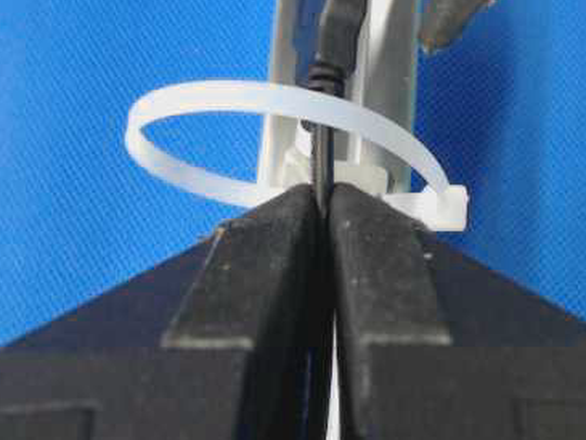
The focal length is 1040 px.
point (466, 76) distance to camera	0.236 meters
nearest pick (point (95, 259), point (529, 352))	Point (529, 352)
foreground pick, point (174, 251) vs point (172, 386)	Point (172, 386)
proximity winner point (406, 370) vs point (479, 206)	Point (406, 370)
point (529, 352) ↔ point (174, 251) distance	0.146 meters
